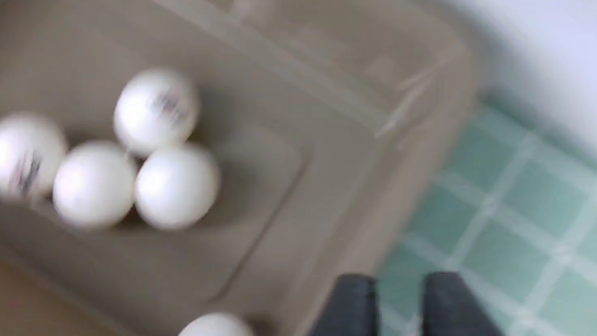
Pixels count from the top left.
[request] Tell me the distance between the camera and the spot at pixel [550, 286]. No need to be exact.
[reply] 14 inches
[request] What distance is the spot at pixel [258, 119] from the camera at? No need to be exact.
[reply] 14 inches
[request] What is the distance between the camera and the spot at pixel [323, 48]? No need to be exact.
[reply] 14 inches
